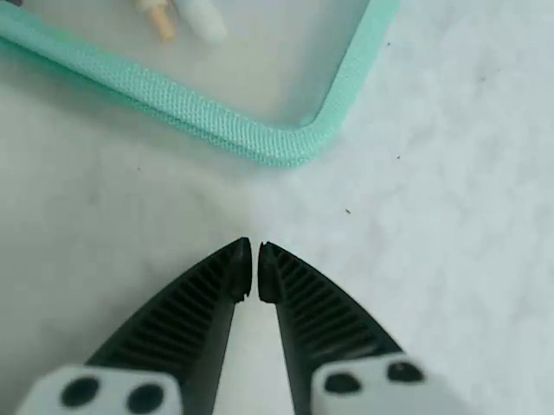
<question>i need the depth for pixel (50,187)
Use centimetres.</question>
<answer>15.5cm</answer>
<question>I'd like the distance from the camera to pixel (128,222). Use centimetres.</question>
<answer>15.9cm</answer>
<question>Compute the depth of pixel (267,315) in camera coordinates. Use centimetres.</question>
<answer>16.5cm</answer>
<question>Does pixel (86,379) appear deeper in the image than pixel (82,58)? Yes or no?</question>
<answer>No</answer>
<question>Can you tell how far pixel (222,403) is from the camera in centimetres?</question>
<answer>15.9cm</answer>
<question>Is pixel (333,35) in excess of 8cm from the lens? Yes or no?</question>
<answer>Yes</answer>
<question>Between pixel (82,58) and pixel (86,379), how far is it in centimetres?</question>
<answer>12.1cm</answer>
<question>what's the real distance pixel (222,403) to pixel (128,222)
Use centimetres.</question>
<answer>8.3cm</answer>
